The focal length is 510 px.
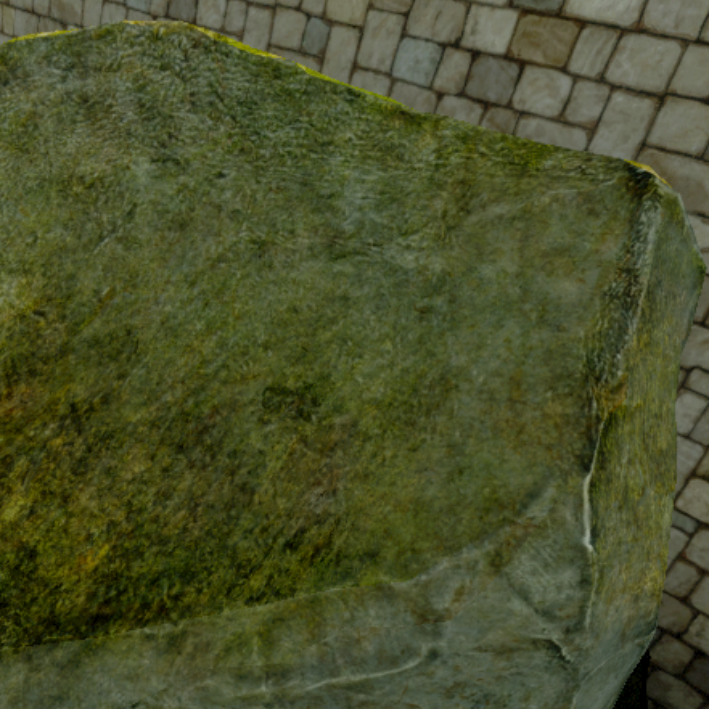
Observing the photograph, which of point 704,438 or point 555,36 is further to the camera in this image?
point 555,36

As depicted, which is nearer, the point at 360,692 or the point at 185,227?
the point at 360,692

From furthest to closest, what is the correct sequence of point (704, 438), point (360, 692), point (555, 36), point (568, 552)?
point (555, 36), point (704, 438), point (360, 692), point (568, 552)

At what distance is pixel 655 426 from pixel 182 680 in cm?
181

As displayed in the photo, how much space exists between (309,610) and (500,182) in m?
1.65

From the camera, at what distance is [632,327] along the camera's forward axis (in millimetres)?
1616

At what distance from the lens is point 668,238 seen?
1684mm

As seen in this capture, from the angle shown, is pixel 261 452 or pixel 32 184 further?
pixel 32 184

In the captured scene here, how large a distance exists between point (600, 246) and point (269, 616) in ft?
5.36

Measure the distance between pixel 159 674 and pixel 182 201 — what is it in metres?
1.87

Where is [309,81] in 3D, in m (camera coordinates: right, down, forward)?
(-0.18, -1.15, 2.36)

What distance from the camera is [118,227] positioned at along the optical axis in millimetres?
2425

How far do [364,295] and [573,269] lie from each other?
766mm

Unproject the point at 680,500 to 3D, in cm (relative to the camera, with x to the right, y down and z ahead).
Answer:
(274, 123, 404)

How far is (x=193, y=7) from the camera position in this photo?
6.31 meters

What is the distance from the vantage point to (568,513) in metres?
1.46

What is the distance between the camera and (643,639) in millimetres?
1835

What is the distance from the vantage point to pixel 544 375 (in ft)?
5.42

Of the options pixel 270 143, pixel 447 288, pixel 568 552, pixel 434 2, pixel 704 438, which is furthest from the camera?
pixel 434 2

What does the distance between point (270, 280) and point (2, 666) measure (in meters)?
1.64

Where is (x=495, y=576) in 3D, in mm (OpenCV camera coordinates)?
(439, 687, 1497)

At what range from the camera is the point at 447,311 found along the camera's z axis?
1881mm

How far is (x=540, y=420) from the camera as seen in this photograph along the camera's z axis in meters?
1.59
